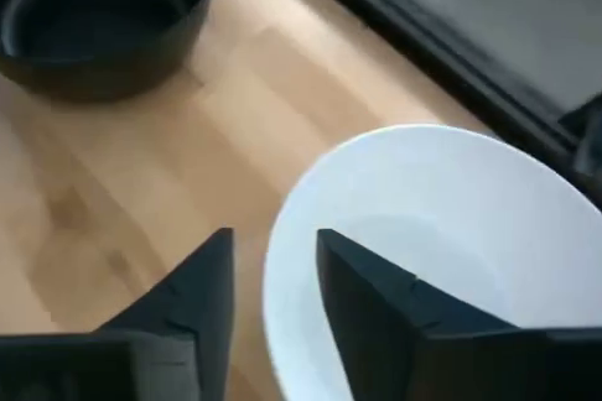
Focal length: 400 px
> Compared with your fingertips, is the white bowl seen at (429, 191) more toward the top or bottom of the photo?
top
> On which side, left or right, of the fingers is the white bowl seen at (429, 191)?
right
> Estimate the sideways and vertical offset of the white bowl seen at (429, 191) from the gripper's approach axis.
right by 8.8 cm; down by 2.8 cm
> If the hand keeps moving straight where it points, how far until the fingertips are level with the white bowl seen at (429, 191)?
approx. 10.5 cm
